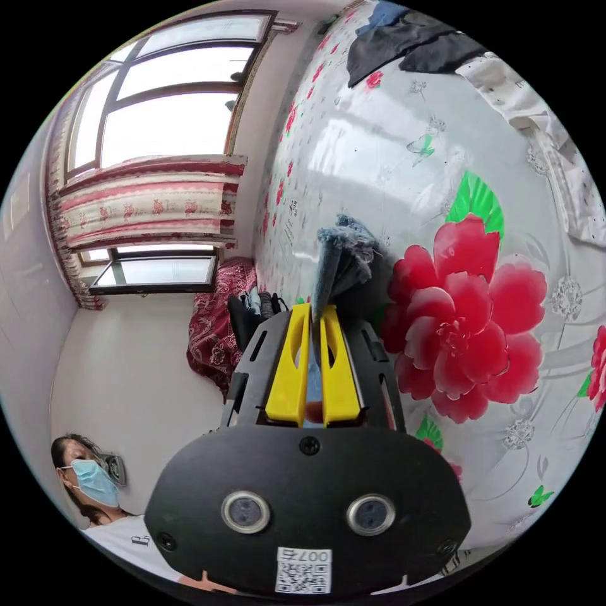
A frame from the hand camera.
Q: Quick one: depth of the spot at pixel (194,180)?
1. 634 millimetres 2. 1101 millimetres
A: 2. 1101 millimetres
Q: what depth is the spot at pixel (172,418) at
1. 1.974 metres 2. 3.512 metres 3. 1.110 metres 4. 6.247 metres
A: 3. 1.110 metres
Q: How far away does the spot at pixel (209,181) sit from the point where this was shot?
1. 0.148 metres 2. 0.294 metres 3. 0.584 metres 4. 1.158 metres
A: 4. 1.158 metres
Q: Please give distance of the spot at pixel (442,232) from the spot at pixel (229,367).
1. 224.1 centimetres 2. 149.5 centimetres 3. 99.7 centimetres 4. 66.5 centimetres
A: 2. 149.5 centimetres
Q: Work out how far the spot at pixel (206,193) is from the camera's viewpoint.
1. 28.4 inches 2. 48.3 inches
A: 2. 48.3 inches
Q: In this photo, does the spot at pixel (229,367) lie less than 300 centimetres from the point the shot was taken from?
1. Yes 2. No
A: 1. Yes
